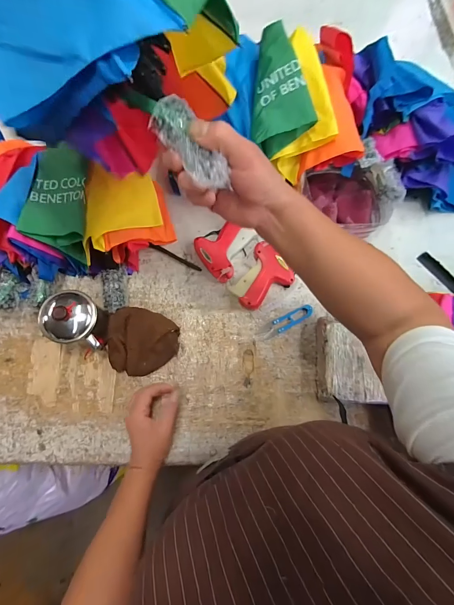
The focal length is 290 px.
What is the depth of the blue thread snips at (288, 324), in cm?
54.0
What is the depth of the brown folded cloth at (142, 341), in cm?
49.2
